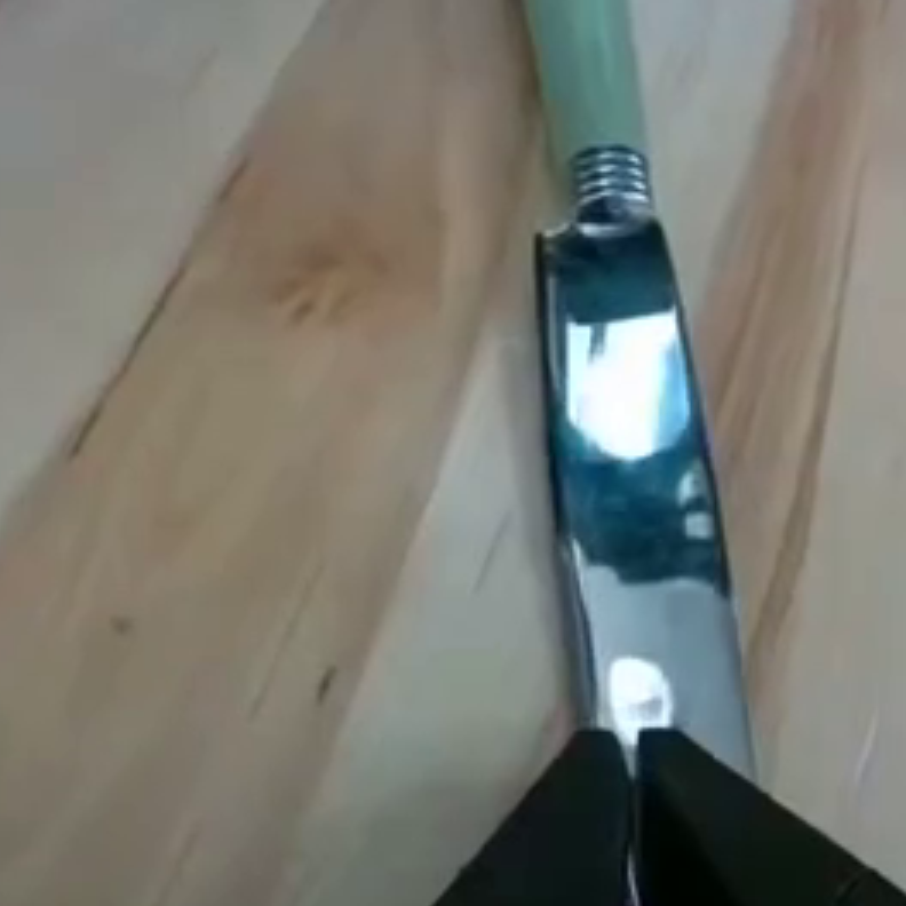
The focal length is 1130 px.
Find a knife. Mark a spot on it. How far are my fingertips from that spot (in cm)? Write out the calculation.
Where the fingertips would meet: pixel (651, 798), depth ~ 10.9 cm
Knife: pixel (643, 561), depth ~ 10.4 cm
Forward = object depth - fingertip depth = 10.4 - 10.9 = -0.5 cm
Right of the fingertips ~ -0.1 cm
Down from the fingertips ~ -2.3 cm
Straight-line distance = sqrt(forward**2 + right**2 + down**2) = sqrt((-0.5)**2 + (-0.1)**2 + (-2.3)**2) = 2.4 cm
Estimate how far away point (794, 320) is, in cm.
12.1
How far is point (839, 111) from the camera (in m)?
0.138
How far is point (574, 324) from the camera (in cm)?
11.3
